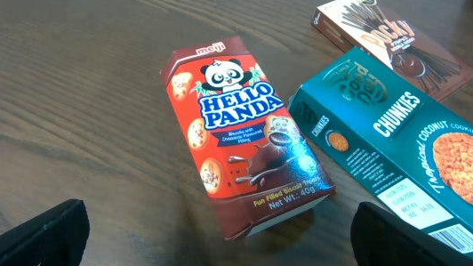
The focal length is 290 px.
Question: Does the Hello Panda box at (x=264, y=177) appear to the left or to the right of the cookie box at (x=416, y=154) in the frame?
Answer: Left.

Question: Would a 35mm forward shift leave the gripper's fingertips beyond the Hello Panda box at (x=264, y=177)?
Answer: Nope.

